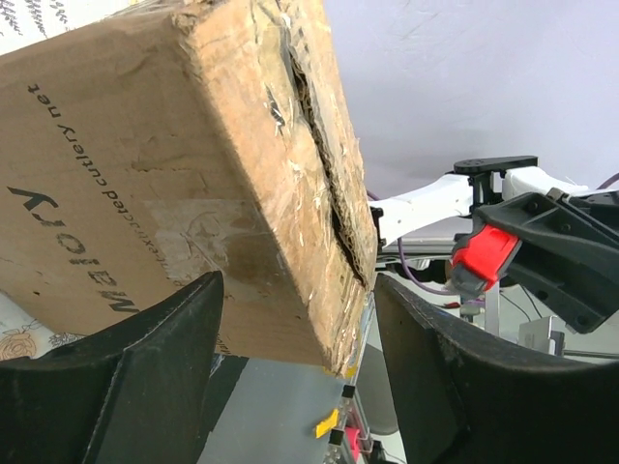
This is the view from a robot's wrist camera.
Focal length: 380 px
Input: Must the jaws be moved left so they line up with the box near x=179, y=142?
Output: Yes.
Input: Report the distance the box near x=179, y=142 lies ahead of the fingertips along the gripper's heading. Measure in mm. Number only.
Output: 10
